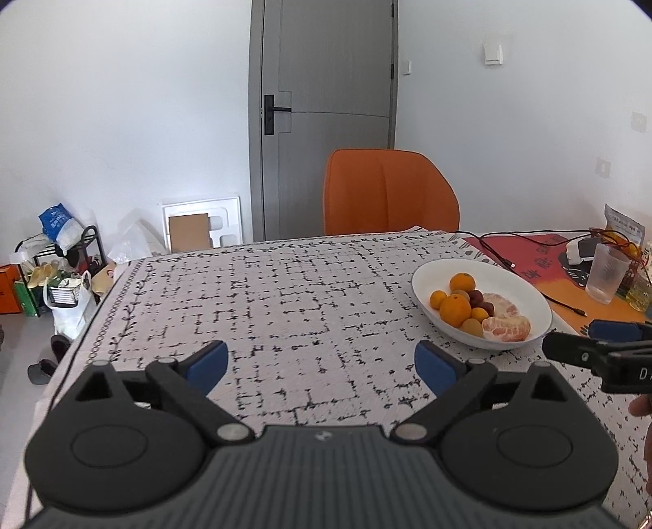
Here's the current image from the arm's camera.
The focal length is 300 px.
The spot at pixel (446, 123) is at a depth of 1.2 meters.
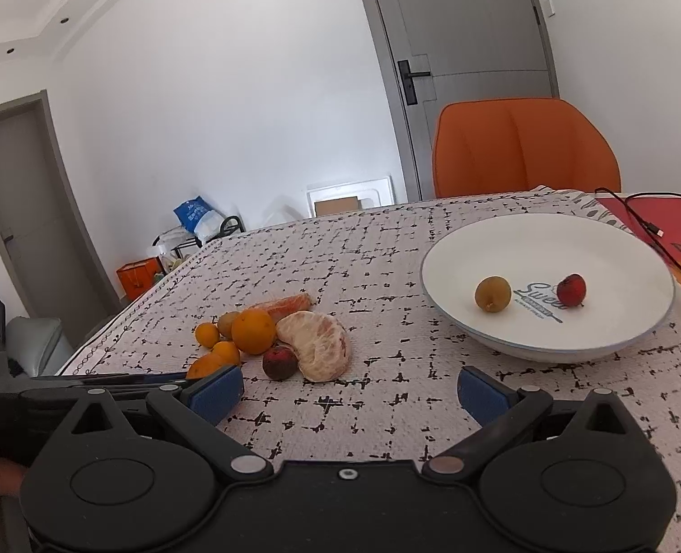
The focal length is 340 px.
The spot at pixel (221, 325) is at a depth of 0.3 meters.
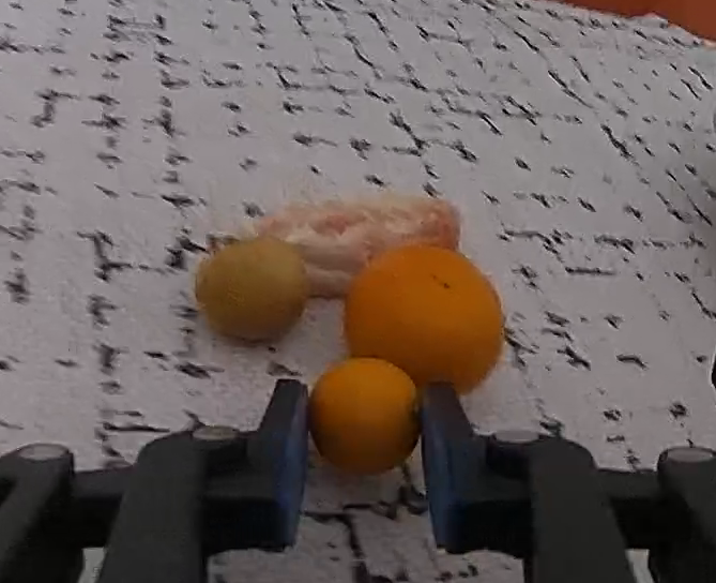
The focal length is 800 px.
The spot at pixel (335, 272) is at a depth of 0.2 meters.
